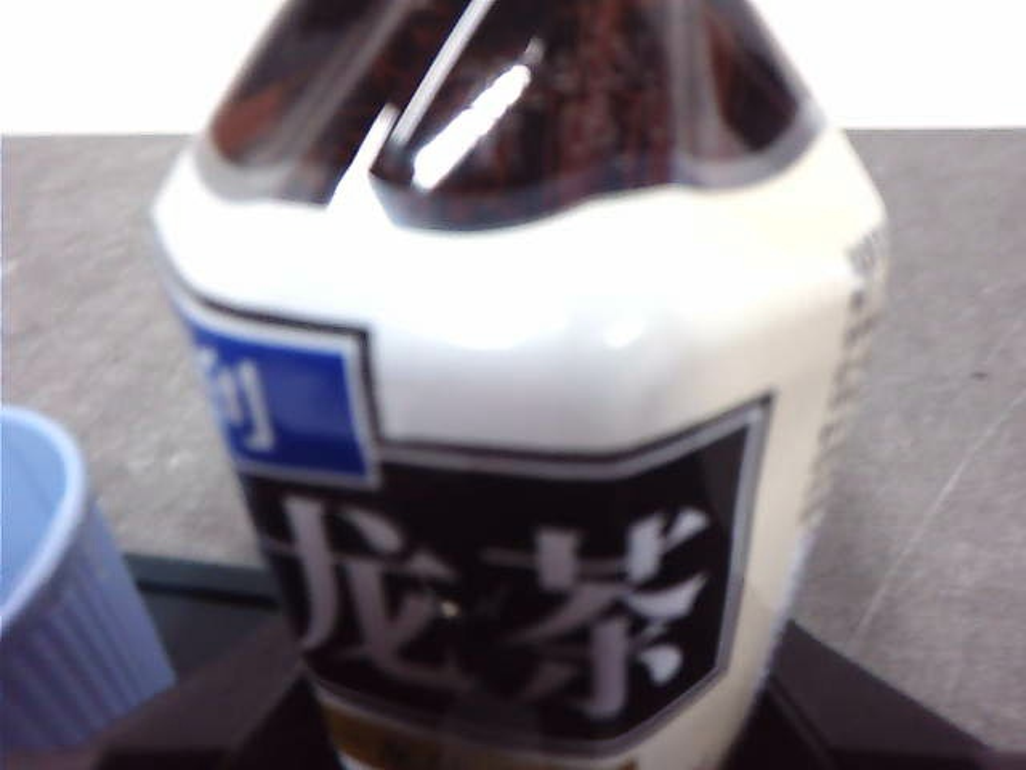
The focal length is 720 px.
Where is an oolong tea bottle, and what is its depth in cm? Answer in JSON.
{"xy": [529, 416], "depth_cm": 4.9}
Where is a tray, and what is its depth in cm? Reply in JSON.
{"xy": [194, 586], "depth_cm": 24.7}
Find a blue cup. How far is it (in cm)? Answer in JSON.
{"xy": [58, 595], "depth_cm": 10.8}
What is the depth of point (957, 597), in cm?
22.7
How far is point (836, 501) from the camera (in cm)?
26.2
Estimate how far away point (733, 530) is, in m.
0.058
